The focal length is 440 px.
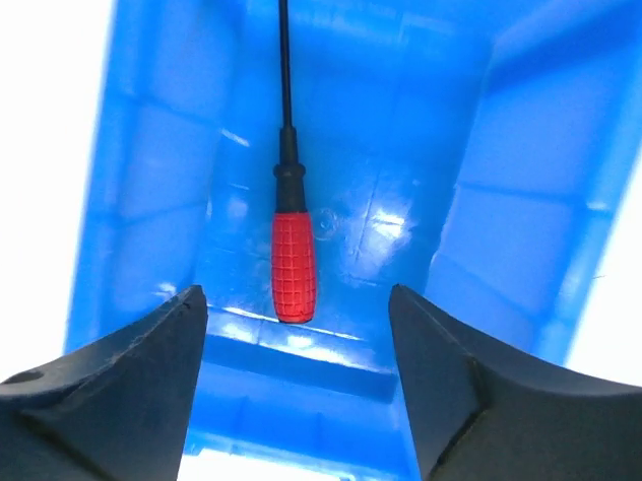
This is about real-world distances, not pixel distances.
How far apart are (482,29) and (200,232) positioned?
7.04 inches

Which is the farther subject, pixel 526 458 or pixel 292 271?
pixel 292 271

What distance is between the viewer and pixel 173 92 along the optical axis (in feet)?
0.503

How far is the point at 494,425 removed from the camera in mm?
73

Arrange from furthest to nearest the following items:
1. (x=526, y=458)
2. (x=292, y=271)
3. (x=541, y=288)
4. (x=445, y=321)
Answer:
(x=292, y=271)
(x=541, y=288)
(x=445, y=321)
(x=526, y=458)

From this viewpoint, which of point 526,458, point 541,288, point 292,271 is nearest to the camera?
point 526,458

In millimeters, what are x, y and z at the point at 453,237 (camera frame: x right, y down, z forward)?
(68, -1, 228)

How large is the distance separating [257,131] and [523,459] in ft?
0.663

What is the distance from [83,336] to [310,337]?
0.138m

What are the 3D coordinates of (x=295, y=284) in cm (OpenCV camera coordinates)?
(-1.3, 2.2, 22.3)

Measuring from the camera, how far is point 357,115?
234 millimetres

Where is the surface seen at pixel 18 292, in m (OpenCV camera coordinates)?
(-0.176, 0.031, 0.247)

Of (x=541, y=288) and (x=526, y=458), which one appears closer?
(x=526, y=458)

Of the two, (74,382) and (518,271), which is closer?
(74,382)

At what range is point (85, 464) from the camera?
63 mm

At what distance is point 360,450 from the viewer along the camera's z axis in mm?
220

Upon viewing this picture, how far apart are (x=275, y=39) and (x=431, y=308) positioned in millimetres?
172

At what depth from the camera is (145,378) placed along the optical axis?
0.288 feet

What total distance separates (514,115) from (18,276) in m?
0.274

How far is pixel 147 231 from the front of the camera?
0.523 feet

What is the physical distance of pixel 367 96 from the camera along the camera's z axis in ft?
0.762

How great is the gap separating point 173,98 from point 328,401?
172mm

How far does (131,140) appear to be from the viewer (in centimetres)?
13.0
